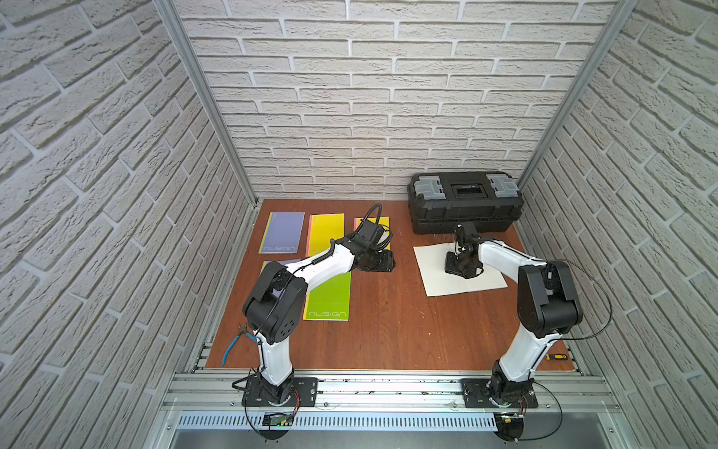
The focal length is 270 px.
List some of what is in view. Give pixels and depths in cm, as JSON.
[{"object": "black plastic toolbox", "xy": [439, 202], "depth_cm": 99.5}, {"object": "aluminium mounting rail", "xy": [577, 391], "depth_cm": 77.6}]
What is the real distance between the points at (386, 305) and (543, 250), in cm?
65.8
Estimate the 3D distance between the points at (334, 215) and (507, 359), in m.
0.816
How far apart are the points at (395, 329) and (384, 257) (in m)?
0.247
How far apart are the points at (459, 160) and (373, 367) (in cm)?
83.8
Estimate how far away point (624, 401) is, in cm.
72.5
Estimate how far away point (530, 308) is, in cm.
51.4
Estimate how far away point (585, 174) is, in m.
0.844
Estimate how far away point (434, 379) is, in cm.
79.1
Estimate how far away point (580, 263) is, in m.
0.863
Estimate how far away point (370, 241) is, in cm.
73.1
